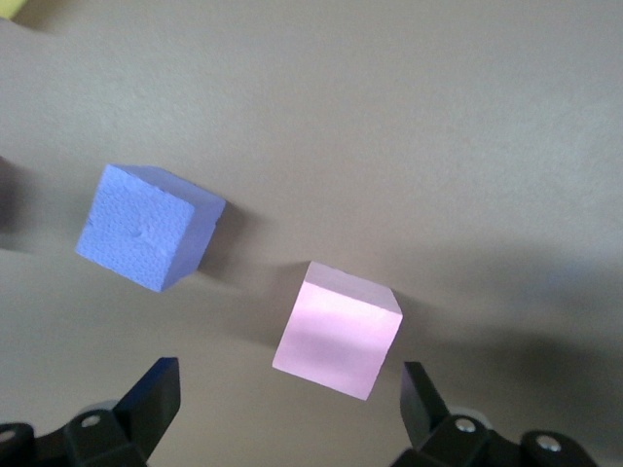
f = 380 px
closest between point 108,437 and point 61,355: Point 108,437
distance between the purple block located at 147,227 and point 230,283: 8.4 cm
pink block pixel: 338,330
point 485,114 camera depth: 25.7 cm
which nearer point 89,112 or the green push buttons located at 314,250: Green push buttons not found
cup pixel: Not found
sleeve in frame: No
